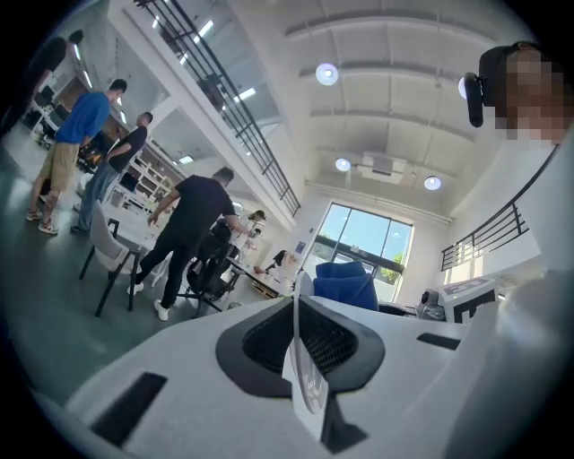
Q: Find the depth of the spot at pixel <333, 184>. I need it in cm.
A: 580 cm
Q: How far into the scene is the spot at pixel <228, 233>, counting from the camera in cm?
A: 146 cm
Q: Depth estimate for the spot at pixel <254, 152>, please. I need it in cm.
A: 343 cm
Q: Order the spot at pixel <346, 140> and the spot at pixel <258, 134> by distance to the camera: which is closest?
A: the spot at pixel <258, 134>
Q: How far is the spot at pixel <388, 116> from where the picture was taken in cm?
A: 296 cm
Q: What's the camera's distance to the spot at pixel <298, 243> in cm?
A: 539 cm
Q: Measure the spot at pixel <254, 152> to the spot at pixel <298, 243>, straight line. I need it in cm.
A: 358 cm
